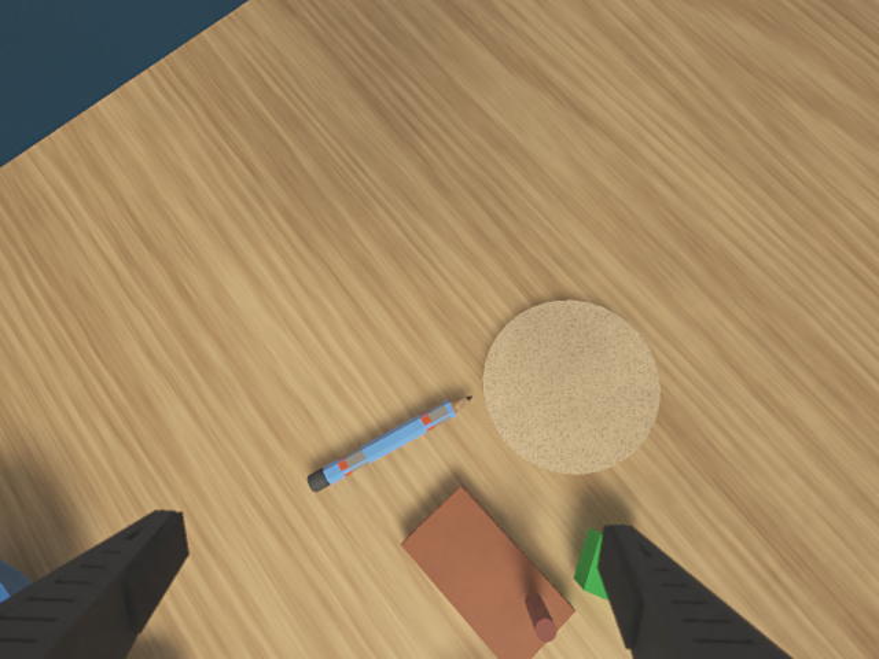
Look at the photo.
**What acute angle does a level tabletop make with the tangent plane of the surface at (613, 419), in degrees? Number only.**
0

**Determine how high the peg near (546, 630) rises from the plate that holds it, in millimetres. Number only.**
45

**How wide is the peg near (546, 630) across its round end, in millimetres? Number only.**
9

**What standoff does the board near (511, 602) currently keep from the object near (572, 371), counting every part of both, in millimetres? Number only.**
33

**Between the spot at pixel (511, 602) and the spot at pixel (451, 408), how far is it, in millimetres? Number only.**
101

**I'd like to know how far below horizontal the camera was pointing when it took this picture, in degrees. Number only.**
76

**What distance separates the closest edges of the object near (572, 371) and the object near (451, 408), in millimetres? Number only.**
6

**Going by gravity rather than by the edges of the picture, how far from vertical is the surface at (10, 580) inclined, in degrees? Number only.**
10

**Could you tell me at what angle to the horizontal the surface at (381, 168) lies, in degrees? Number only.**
0

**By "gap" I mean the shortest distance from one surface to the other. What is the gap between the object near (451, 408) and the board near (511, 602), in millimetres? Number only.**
33

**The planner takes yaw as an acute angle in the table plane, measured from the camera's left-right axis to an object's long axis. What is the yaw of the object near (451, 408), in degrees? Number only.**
28

